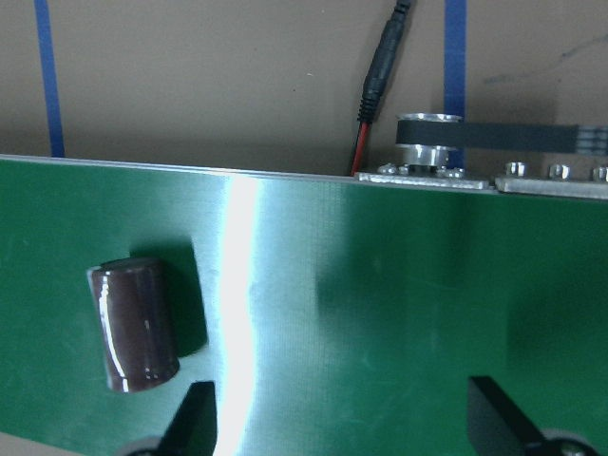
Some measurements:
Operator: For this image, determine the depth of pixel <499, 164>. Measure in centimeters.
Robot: 21.9 centimeters.
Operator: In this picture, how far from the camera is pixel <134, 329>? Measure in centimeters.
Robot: I'd say 18.4 centimeters.
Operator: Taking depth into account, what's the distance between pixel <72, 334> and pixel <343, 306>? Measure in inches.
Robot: They're about 5.5 inches apart.
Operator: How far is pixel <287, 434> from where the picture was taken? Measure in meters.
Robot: It's roughly 0.193 meters from the lens.
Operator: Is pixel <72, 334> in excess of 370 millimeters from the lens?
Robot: No
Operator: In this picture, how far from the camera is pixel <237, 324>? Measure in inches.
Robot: Somewhere near 7.6 inches.
